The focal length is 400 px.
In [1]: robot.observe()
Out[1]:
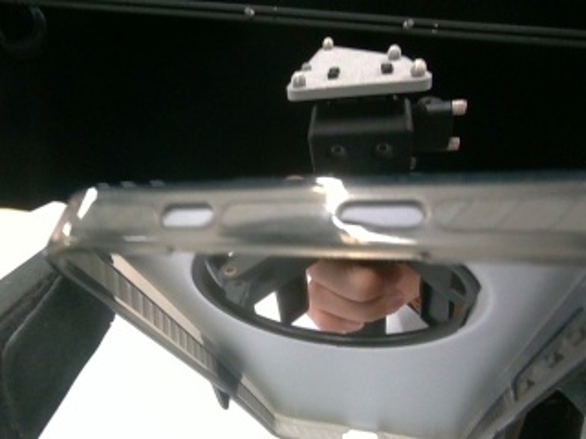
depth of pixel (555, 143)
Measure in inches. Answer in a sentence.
Relative to the camera, pixel (555, 143) sits at a depth of 41.9 in.
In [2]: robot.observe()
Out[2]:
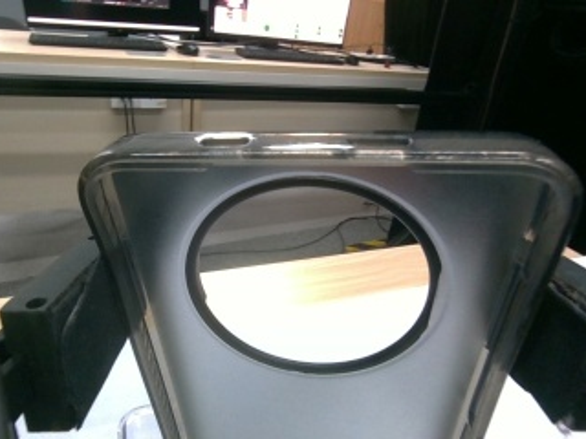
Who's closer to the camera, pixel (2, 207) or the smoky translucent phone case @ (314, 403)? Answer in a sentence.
Pixel (2, 207) and the smoky translucent phone case @ (314, 403) differ in depth, and the closer of them is the smoky translucent phone case @ (314, 403).
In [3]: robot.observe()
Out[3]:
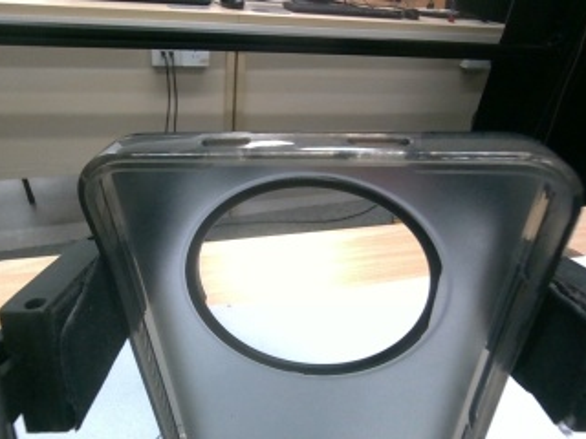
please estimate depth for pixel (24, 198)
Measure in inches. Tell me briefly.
The camera depth at pixel (24, 198) is 62.2 in.
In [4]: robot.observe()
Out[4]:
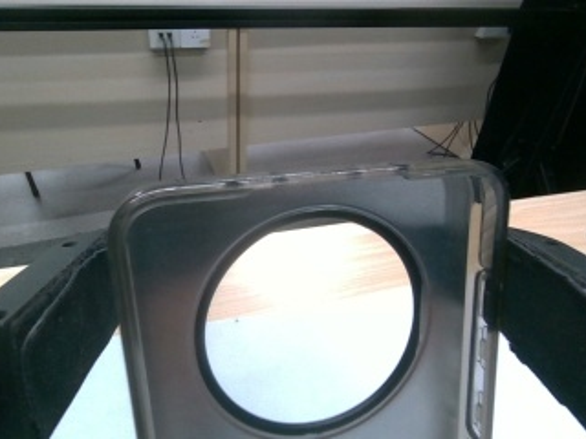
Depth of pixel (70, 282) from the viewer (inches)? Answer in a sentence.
From the viewpoint of this photo, pixel (70, 282) is 2.7 in away.
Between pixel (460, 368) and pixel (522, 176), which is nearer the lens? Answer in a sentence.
Between pixel (522, 176) and pixel (460, 368), the lens is nearest to pixel (460, 368).
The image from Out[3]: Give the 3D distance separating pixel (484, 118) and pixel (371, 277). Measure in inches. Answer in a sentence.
The segment joining pixel (484, 118) and pixel (371, 277) has a length of 44.8 in.
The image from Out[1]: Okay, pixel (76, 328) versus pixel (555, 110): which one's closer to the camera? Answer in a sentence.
Measured from the camera, the closer of pixel (76, 328) and pixel (555, 110) is pixel (76, 328).
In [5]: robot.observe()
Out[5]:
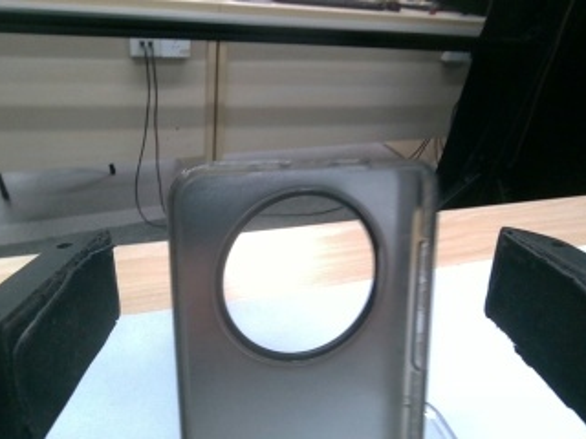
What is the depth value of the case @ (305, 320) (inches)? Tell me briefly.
The camera depth at the case @ (305, 320) is 10.4 in.
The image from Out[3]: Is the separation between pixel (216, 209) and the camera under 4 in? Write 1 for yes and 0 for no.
1
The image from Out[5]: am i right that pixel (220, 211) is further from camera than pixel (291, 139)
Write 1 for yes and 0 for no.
0
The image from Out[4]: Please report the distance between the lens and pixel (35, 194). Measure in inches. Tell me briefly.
Pixel (35, 194) lies at roughly 60.6 in from the camera.
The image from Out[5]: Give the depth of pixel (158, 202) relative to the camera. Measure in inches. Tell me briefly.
In camera coordinates, pixel (158, 202) has a depth of 61.5 in.
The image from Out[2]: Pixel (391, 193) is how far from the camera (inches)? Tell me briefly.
Pixel (391, 193) is at a depth of 2.6 in.
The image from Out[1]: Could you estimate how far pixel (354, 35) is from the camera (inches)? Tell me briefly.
The range from the camera to pixel (354, 35) is 41.5 in.
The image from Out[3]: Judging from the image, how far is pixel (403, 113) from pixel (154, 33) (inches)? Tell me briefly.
distance from pixel (403, 113) to pixel (154, 33) is roughly 43.1 in
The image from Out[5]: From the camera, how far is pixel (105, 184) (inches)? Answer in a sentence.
Relative to the camera, pixel (105, 184) sits at a depth of 65.8 in.
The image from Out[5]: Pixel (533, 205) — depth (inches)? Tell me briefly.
The distance from the camera to pixel (533, 205) is 19.4 in.
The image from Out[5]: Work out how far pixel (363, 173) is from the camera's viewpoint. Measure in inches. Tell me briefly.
Pixel (363, 173) is at a depth of 4.4 in.
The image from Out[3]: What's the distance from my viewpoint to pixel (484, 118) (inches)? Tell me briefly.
Measured from the camera, pixel (484, 118) is 50.3 in away.
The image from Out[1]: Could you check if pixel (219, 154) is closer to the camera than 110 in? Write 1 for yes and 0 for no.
1
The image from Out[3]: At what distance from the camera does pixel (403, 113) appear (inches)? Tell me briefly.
Pixel (403, 113) lies at roughly 63.4 in from the camera.
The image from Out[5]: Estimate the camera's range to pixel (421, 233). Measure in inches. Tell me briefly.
The camera sees pixel (421, 233) at a depth of 4.8 in.
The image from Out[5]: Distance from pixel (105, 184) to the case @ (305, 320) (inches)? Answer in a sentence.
A straight line from the case @ (305, 320) to pixel (105, 184) would be 64.9 in long.
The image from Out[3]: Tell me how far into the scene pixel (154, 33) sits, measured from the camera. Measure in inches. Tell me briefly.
Pixel (154, 33) is at a depth of 30.8 in.
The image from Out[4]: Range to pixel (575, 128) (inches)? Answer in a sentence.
The estimated depth of pixel (575, 128) from the camera is 51.7 in.
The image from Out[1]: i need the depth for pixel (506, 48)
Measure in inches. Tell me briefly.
Pixel (506, 48) is at a depth of 39.3 in.
